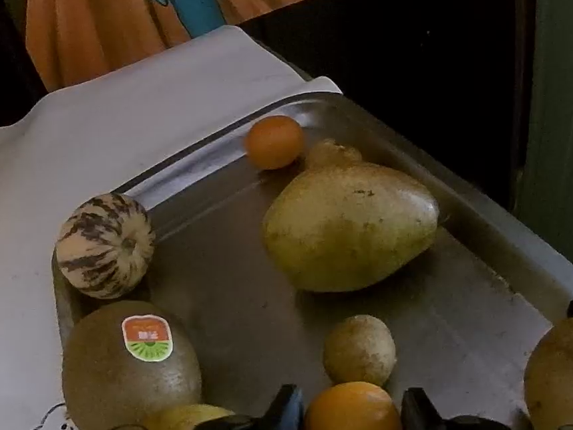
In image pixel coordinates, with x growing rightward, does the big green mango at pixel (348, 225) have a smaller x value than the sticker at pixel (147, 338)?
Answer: no
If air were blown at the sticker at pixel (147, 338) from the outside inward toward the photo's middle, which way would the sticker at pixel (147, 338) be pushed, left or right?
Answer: right
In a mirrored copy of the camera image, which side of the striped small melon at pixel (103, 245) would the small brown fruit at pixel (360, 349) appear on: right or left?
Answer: left
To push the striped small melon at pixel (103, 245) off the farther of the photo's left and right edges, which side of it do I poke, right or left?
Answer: left
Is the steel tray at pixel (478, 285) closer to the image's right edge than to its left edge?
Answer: yes
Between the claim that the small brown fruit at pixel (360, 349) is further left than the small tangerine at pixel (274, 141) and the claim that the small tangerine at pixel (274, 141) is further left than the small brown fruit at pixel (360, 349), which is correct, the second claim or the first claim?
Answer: the second claim
